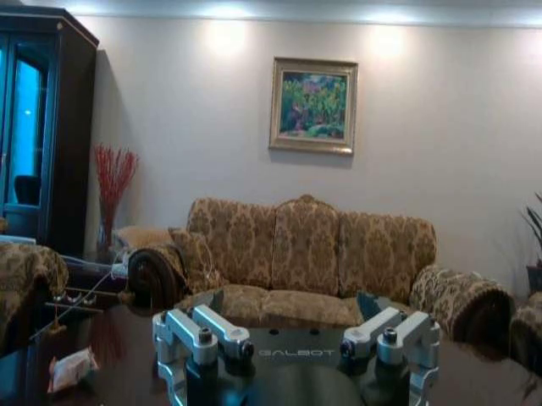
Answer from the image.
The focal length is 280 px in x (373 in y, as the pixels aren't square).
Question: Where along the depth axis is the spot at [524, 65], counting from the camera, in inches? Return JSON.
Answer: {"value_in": 94.6}

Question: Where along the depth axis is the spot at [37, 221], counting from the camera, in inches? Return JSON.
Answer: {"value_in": 89.8}

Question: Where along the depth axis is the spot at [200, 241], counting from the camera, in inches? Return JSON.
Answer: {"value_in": 77.1}

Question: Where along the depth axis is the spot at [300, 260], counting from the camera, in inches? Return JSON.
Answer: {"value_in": 84.7}

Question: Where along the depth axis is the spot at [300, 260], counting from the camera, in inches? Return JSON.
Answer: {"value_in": 84.8}

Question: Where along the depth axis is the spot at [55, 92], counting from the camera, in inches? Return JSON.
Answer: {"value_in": 90.3}

